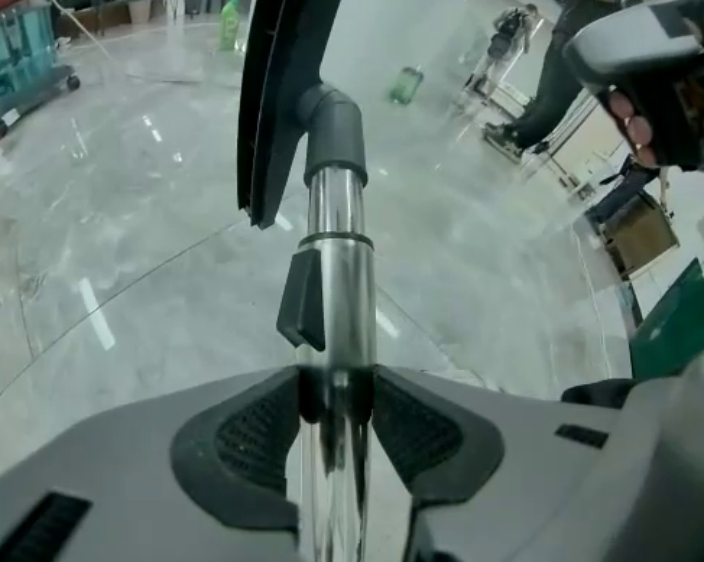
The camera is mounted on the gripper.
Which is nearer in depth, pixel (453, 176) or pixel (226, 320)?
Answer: pixel (226, 320)
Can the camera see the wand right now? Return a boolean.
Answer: true
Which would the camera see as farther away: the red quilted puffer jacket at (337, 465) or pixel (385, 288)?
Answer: not visible
